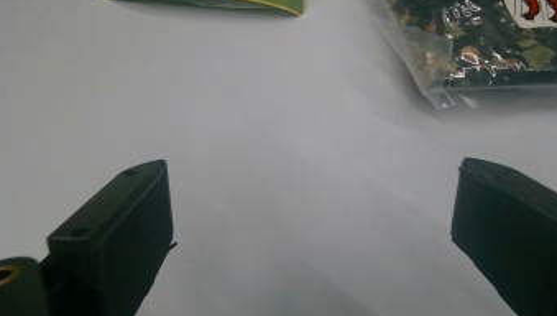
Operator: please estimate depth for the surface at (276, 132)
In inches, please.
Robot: ~6.9 in.
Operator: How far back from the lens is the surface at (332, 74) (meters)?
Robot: ~0.202 m.
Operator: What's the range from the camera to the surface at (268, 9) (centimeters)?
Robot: ~24.0 cm.
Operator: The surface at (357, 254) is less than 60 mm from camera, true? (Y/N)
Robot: N.
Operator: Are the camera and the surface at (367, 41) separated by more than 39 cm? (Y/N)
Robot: N.
